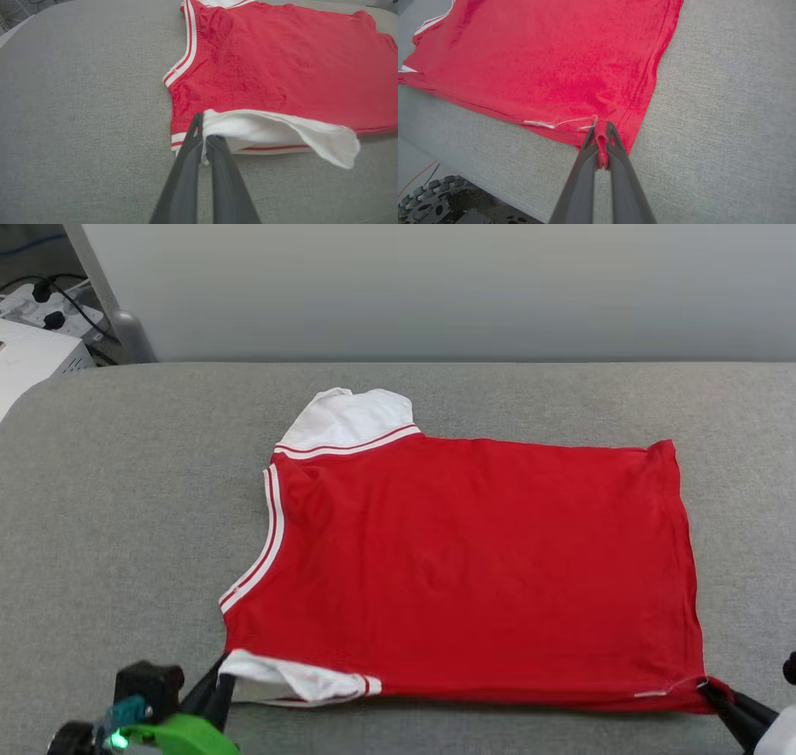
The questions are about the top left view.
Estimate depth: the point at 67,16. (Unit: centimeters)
around 28.5 cm

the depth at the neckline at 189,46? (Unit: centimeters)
around 22.9 cm

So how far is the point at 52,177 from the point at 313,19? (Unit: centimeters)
around 48.9 cm

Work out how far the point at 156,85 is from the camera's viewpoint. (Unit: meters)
around 0.198 m

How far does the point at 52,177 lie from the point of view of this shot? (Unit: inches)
around 5.6 in

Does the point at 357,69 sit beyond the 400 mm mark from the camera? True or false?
false

